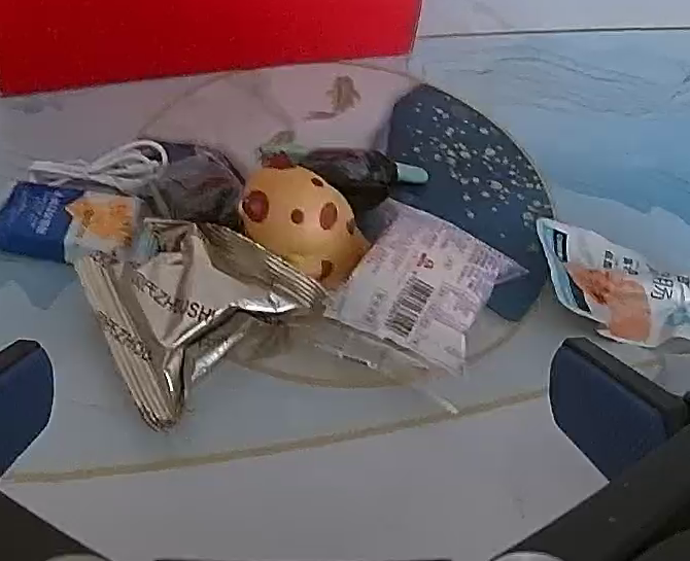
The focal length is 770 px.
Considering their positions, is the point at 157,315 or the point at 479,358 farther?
the point at 479,358

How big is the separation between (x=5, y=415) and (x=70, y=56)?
37.1 cm

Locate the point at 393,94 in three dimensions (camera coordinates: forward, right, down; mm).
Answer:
(485, 32, -119)

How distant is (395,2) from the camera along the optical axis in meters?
0.47

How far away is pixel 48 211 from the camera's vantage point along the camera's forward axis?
1.204 ft

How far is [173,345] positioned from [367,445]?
0.302ft

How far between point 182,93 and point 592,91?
0.928ft

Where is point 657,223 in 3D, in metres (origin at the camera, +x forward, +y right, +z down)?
(0.434, 0.187, -0.029)

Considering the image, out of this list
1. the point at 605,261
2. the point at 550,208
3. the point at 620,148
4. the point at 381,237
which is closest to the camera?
the point at 381,237

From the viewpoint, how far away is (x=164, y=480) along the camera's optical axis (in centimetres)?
30.5

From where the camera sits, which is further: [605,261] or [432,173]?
[432,173]

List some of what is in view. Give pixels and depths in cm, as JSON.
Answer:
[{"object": "spotted yellow toy", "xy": [302, 223], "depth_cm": 31.7}, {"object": "red box", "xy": [207, 2], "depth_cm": 42.9}, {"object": "crinkled silver pouch", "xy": [187, 301], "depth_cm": 31.2}]

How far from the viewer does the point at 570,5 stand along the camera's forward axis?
58.7 cm

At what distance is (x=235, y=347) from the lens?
34.9 cm

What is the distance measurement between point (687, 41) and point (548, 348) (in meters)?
0.36

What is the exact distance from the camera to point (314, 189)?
12.52 inches

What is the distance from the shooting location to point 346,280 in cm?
33.6

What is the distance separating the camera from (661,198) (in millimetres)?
450
